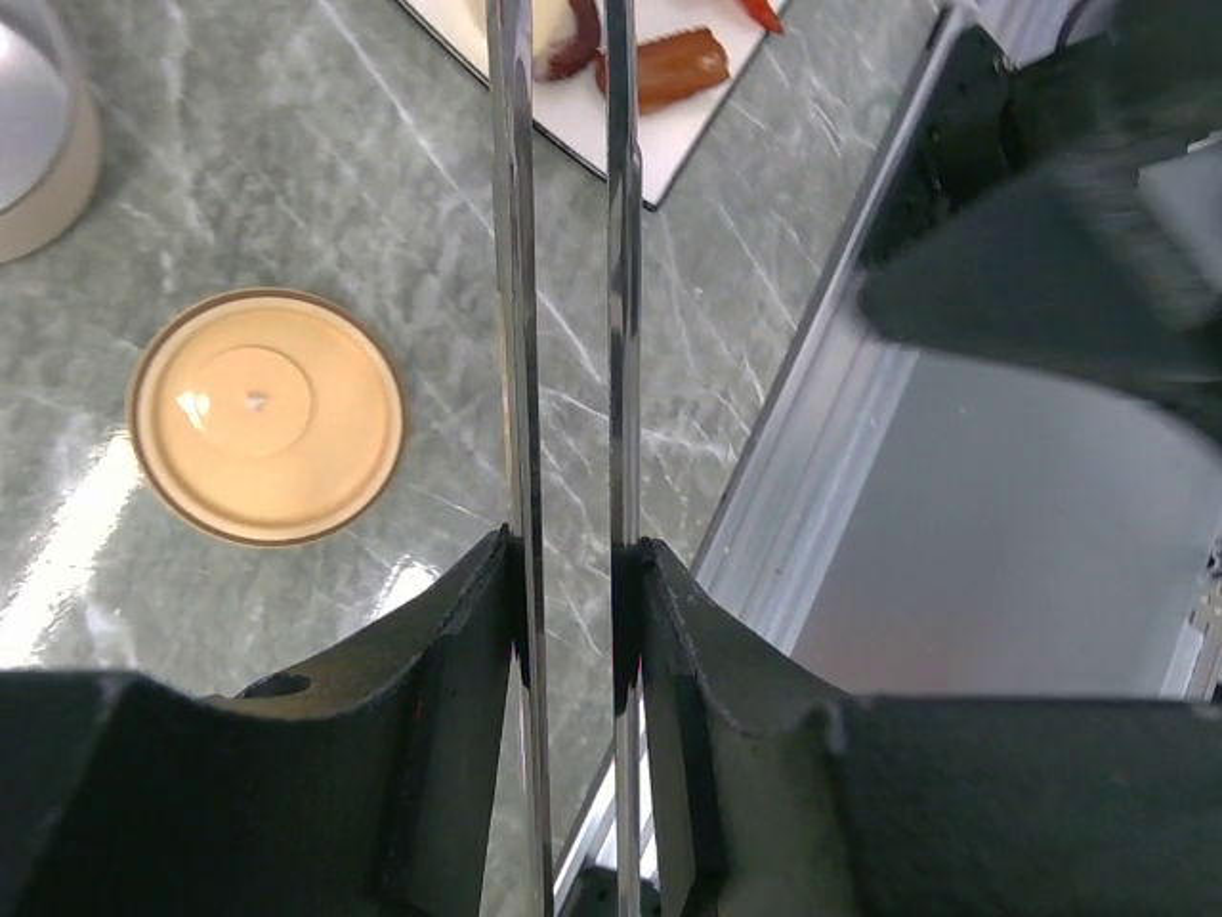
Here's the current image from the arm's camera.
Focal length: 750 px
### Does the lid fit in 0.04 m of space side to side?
No.

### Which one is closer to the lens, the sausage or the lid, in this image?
lid

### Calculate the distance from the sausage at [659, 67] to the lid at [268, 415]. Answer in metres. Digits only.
0.268

